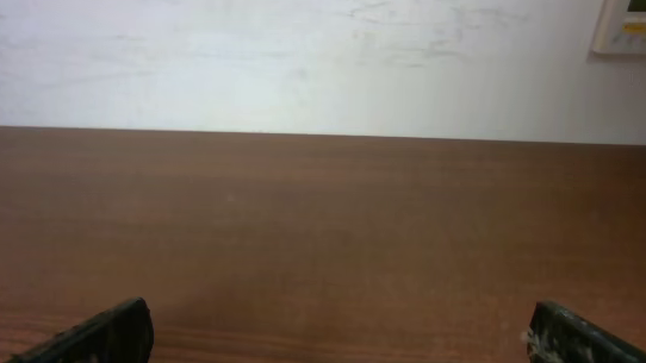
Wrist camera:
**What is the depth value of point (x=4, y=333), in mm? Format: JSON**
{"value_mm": 302}

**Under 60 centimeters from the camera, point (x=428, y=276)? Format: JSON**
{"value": true}

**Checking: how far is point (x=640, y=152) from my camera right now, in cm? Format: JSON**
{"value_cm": 56.5}

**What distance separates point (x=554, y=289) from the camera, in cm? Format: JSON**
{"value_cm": 32.6}

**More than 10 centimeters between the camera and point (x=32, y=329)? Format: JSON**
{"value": true}

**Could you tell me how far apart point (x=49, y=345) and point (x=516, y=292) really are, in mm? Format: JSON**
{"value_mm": 342}

